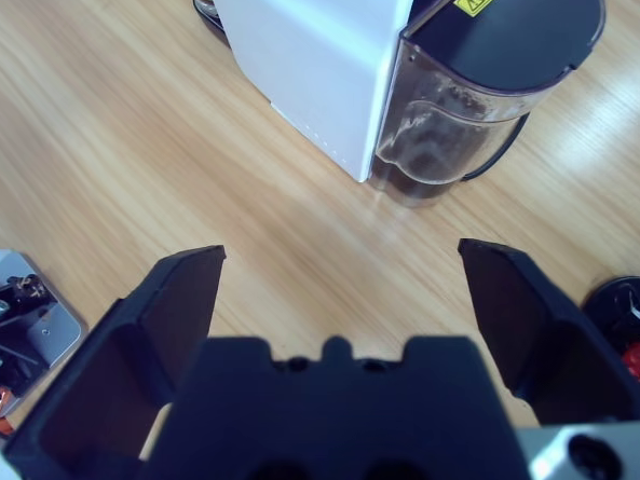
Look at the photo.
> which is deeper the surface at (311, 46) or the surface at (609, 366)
The surface at (311, 46) is deeper.
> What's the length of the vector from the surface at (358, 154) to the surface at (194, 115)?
Roughly 0.181m in a straight line.
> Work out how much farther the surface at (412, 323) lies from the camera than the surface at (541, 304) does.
by 0.208m
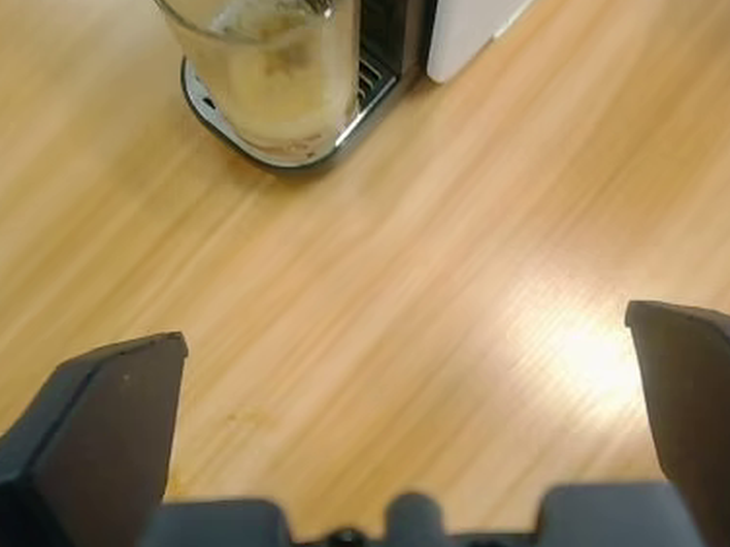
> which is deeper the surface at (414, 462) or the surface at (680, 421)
The surface at (414, 462) is deeper.
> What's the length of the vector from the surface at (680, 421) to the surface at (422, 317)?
Roughly 0.190m in a straight line.
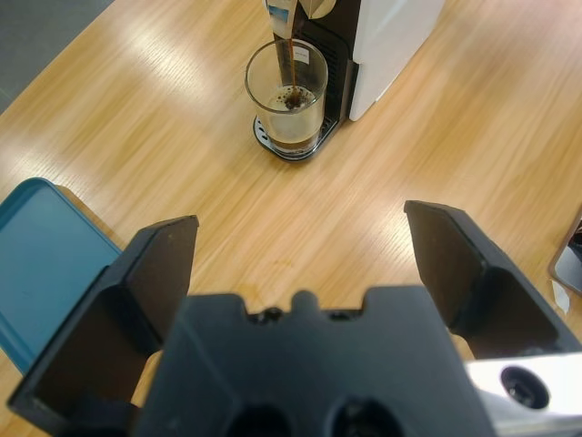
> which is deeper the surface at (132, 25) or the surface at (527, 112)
The surface at (132, 25) is deeper.
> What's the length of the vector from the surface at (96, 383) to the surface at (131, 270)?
Roughly 0.029m in a straight line.
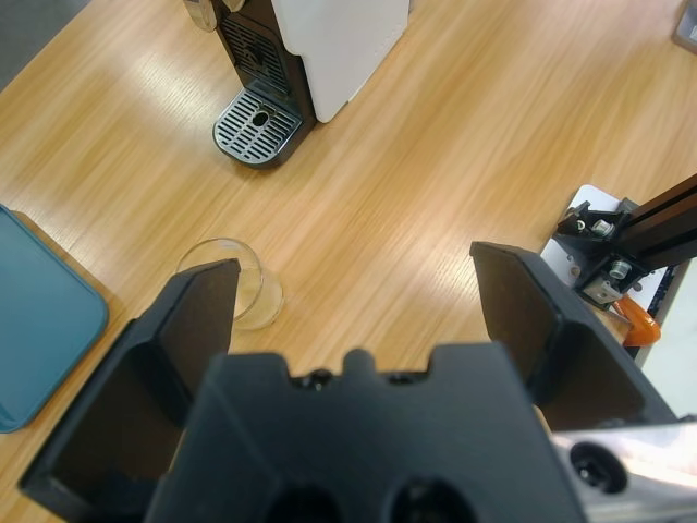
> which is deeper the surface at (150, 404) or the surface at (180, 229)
The surface at (180, 229) is deeper.
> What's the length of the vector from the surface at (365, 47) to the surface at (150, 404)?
Roughly 0.392m in a straight line.
